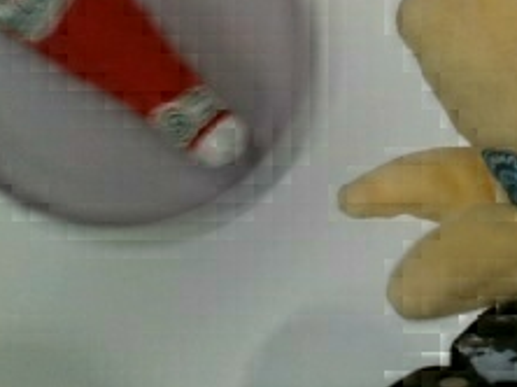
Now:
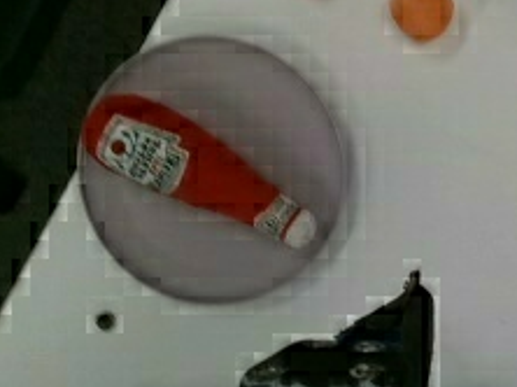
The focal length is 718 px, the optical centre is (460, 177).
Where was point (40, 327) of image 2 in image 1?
out of view
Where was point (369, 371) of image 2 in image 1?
on the gripper
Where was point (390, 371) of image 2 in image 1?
on the gripper
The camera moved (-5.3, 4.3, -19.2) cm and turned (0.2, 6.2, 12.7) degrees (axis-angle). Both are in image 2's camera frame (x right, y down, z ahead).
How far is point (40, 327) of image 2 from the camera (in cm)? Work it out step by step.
Same point in image 1: out of view, so can't triangulate
Depth ≈ 58.1 cm
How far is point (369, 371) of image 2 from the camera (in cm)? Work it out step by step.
Same point in image 1: it moves with the camera, so can't triangulate
Depth ≈ 11.4 cm
